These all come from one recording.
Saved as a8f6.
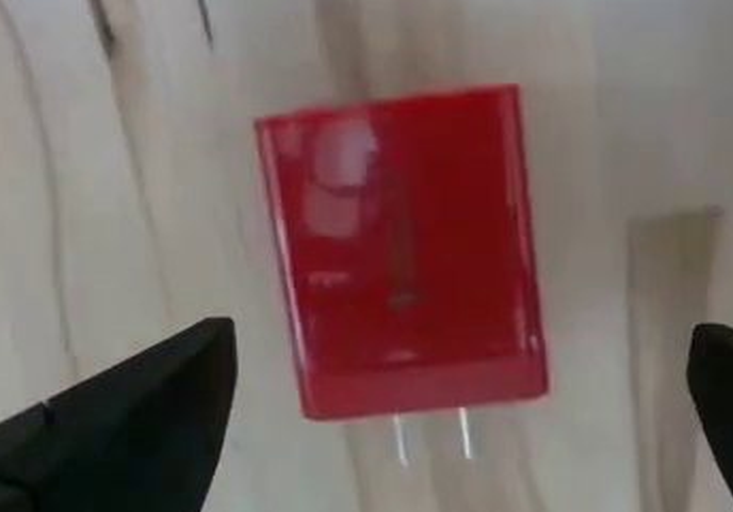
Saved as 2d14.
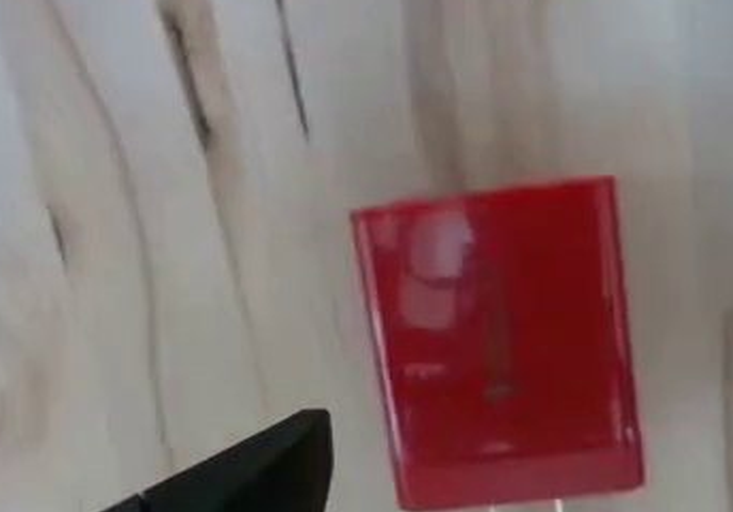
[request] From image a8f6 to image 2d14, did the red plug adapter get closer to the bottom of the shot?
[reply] Yes.
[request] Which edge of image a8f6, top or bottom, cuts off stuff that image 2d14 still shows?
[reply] Top.
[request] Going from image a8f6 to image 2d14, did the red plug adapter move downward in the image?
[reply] Yes.
